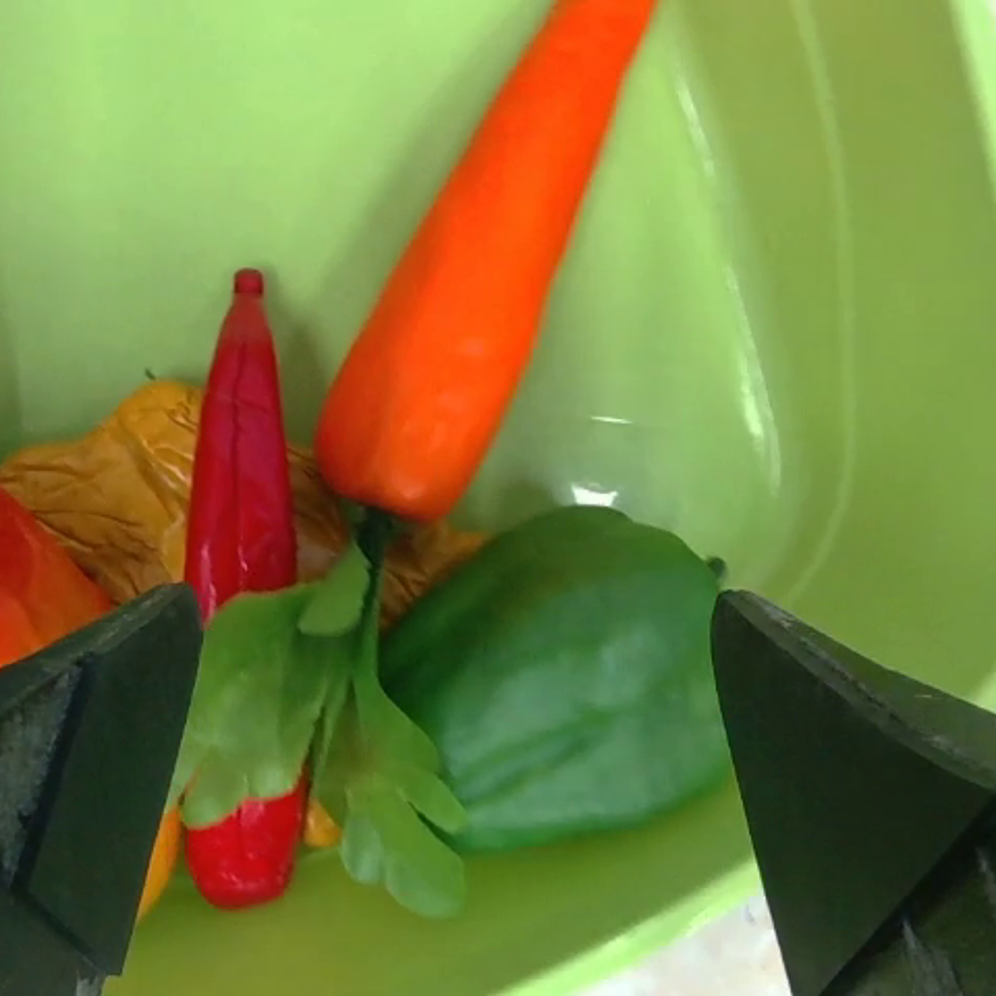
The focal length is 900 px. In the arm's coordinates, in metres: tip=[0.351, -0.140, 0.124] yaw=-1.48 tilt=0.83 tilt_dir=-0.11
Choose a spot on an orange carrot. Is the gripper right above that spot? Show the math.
Orange carrot: at (430, 372)
Where the gripper would land: (388, 562)
Offset right in the picture ≈ 0.009 m
Offset up in the picture ≈ 0.044 m
Picture right, in the arm's axes = (cos(yaw), sin(yaw)) = (cos(-1.48), sin(-1.48)) = (0.091, -0.996)
Picture up, in the arm's axes = (-sin(yaw), cos(yaw)) = (0.996, 0.091)
Move = offset right · picture right + offset up · picture up = 0.009 · (0.091, -0.996) + 0.044 · (0.996, 0.091) = (0.045, -0.005) m
Goal = tip + move = (0.351, -0.140) + (0.045, -0.005) = (0.396, -0.145) m
Length of the move = √(0.045² + (-0.005)²) = 0.045 m
Lined up (within 0.02 m)? 0.045 ≥ 0.02, so no
